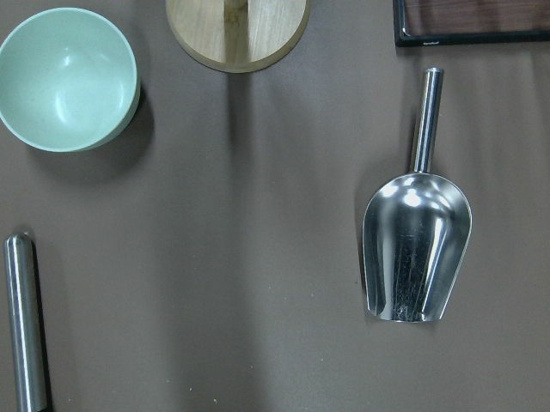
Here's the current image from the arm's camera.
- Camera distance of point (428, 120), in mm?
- 352 mm
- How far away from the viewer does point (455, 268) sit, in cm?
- 36.2 cm
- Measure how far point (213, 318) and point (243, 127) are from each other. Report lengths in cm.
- 19.6 cm
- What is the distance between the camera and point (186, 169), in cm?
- 40.6 cm
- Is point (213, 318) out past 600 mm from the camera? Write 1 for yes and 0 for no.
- 0
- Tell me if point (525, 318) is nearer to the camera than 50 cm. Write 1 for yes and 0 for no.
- 1
